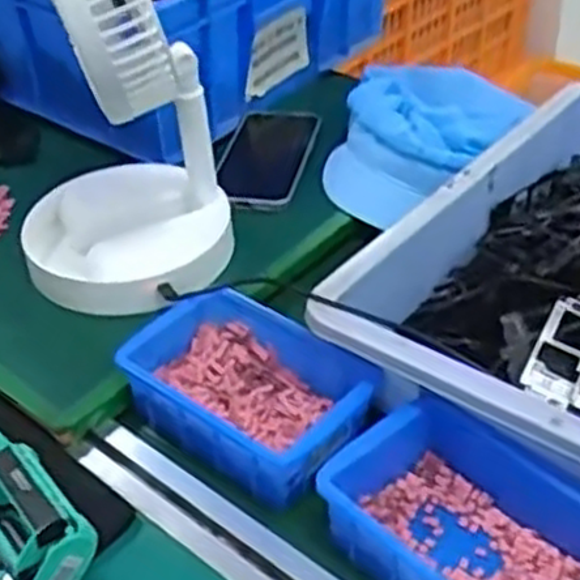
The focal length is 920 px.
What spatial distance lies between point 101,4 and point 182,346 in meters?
0.224

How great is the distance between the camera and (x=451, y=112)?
0.786 metres

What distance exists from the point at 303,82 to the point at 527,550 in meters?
0.517

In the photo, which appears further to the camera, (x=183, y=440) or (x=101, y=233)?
(x=101, y=233)

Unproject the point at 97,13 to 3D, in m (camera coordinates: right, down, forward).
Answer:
(-0.109, -0.157, 0.514)

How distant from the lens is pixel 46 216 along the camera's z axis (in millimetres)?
709

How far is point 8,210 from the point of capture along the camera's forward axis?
29.61 inches

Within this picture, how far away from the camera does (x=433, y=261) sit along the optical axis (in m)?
0.647

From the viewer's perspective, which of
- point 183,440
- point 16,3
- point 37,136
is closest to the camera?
point 183,440

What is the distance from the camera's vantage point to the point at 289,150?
0.914 metres

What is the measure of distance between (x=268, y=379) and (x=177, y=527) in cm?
11.9

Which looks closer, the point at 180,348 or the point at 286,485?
the point at 286,485

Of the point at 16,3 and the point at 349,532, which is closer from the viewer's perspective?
the point at 349,532

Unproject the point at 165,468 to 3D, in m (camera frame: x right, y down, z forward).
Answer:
(-0.079, 0.112, 0.583)

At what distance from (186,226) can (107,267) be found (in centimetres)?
6.6

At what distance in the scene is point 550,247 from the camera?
0.616 m

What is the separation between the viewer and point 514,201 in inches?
26.86

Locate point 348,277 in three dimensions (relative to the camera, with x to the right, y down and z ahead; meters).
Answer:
(0.036, -0.008, 0.580)

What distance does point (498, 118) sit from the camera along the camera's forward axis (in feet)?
2.630

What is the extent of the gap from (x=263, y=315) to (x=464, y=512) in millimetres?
177

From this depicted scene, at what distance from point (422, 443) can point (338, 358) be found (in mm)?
76

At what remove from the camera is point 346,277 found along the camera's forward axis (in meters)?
0.579

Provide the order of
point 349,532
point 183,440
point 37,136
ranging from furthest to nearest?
point 37,136, point 183,440, point 349,532
